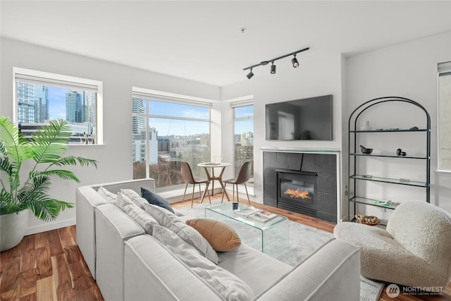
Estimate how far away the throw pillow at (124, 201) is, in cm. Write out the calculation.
Edges: (118, 191), (132, 204)
Real size ≈ 15.3 cm
Size in the image = √((132 − 118)² + (204 − 191)²) = 19 px
Focal length ≈ 220 px
Depth = focal length × real size ÷ size in the image = 220 × 15.3 ÷ 19 = 177.2 cm
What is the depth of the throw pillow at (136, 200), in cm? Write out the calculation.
Edges: (121, 189), (144, 205)
Real size ≈ 24.5 cm
Size in the image = √((144 − 121)² + (205 − 189)²) = 28 px
Depth = focal length × real size ÷ size in the image = 220 × 24.5 ÷ 28 = 192.5 cm
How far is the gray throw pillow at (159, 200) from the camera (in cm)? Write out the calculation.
Edges: (141, 195), (174, 211)
Real size ≈ 35.0 cm
Size in the image = √((174 − 141)² + (211 − 195)²) = 37 px
Depth = focal length × real size ÷ size in the image = 220 × 35.0 ÷ 37 = 208.1 cm
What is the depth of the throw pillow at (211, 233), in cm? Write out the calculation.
Edges: (185, 221), (241, 244)
Real size ≈ 42.0 cm
Size in the image = √((241 − 185)² + (244 − 221)²) = 61 px
Depth = focal length × real size ÷ size in the image = 220 × 42.0 ÷ 61 = 151.5 cm
